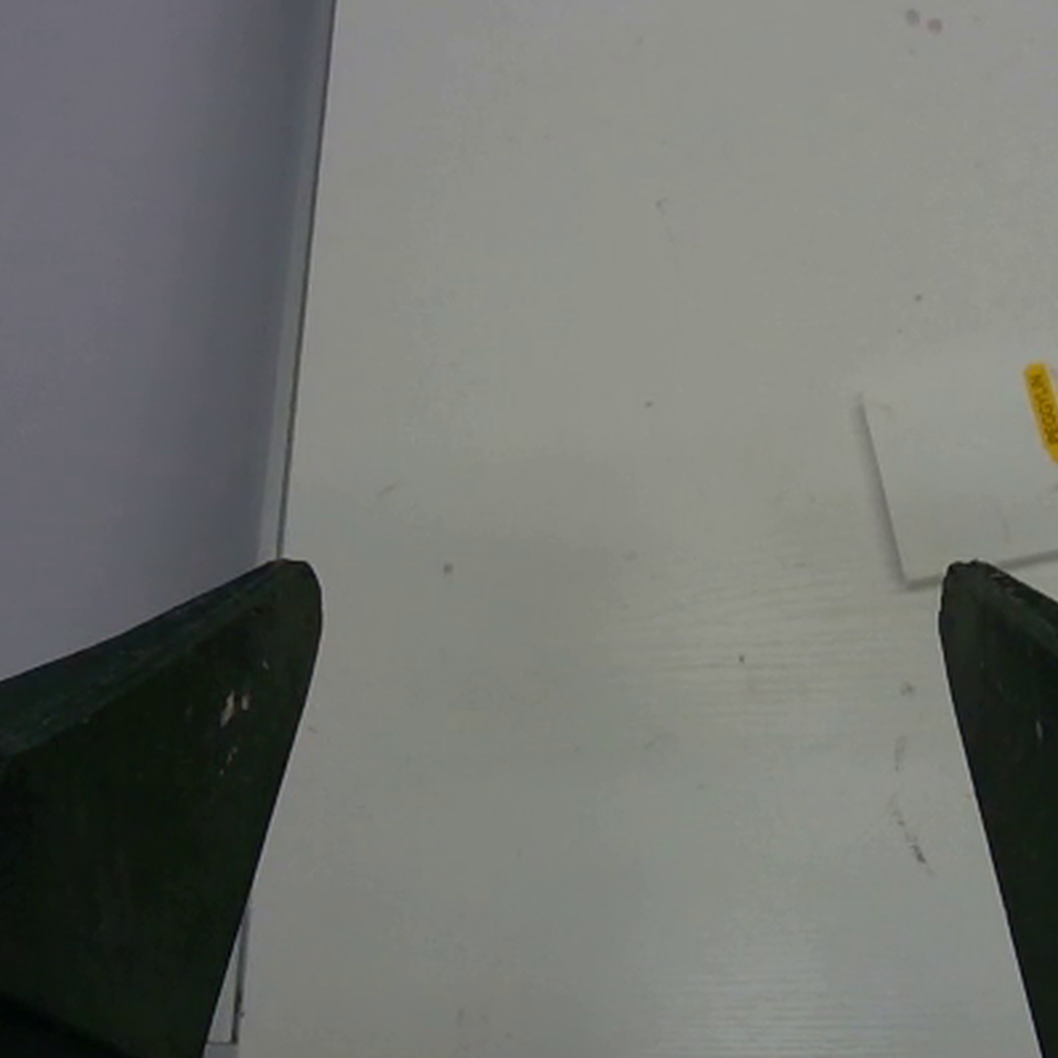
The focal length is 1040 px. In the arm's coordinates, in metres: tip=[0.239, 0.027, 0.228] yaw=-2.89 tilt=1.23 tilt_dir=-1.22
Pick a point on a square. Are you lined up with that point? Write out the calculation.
Square: pixel (990, 455)
Going straight down, the gripper lands at: (836, 723)
Error right in the image ≈ 0.061 m
Error up in the image ≈ 0.091 m
Image right, in the arm's axes = (cos(yaw), sin(yaw)) = (cos(-2.89), sin(-2.89)) = (-0.969, -0.249)
Image up, in the arm's axes = (-sin(yaw), cos(yaw)) = (0.249, -0.969)
Move = error right × image right + error up × image up = 0.061 × (-0.969, -0.249) + 0.091 × (0.249, -0.969) = (-0.036, -0.103) m
Target = tip + move = (0.239, 0.027) + (-0.036, -0.103) = (0.203, -0.076) m
Distance to move = √((-0.036)² + (-0.103)²) = 0.109 m
Lined up (within 0.02 m)? 0.109 ≥ 0.02, so no
